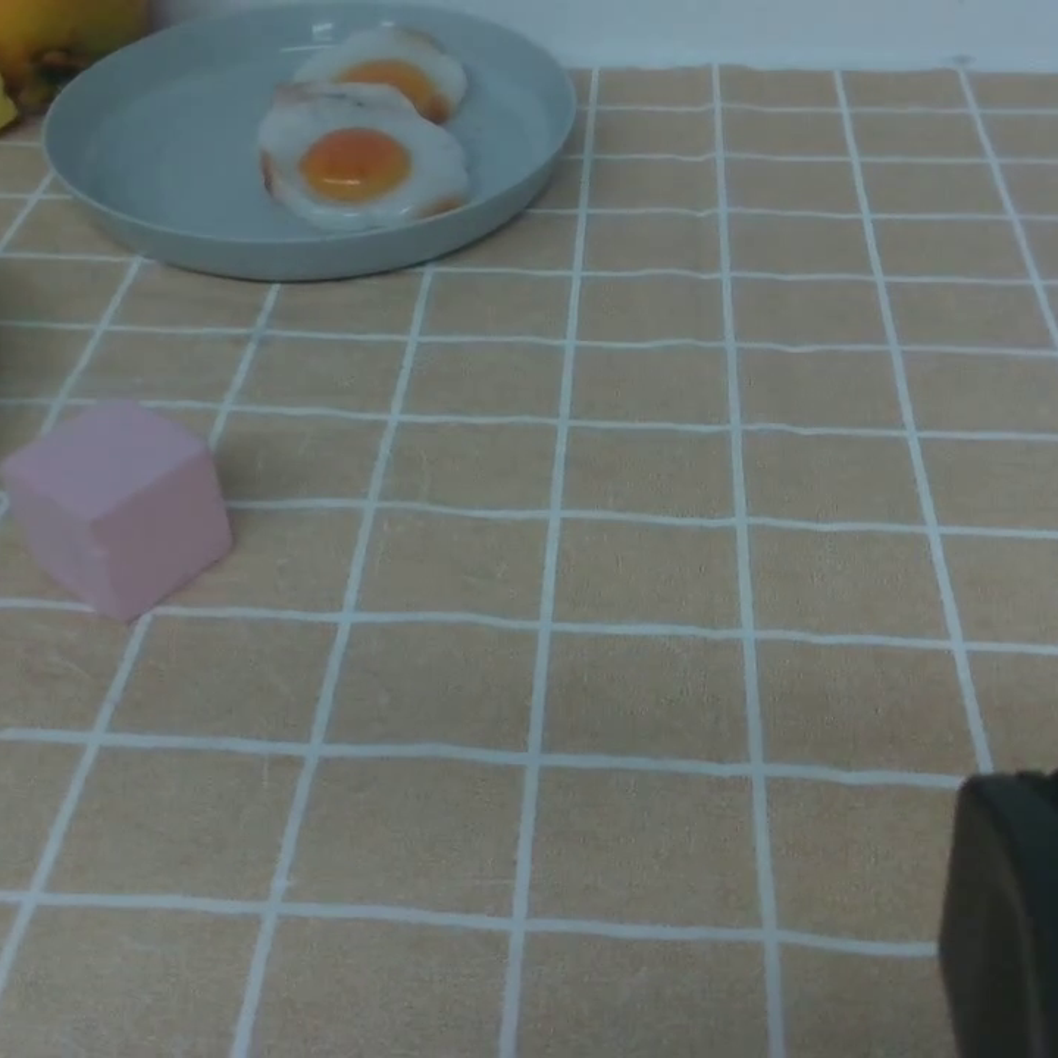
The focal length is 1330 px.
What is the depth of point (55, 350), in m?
0.403
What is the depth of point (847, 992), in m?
0.246
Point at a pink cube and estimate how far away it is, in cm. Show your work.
Location: (121, 506)
Edge pixels: (66, 419), (178, 588)
Size in the image = √((178 - 66)² + (588 - 419)²) = 203 px
Real size ≈ 4.8 cm
Depth = focal length × real size / size in the image = 1330 × 4.8 / 203 = 31.4 cm
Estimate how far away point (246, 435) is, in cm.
37.1
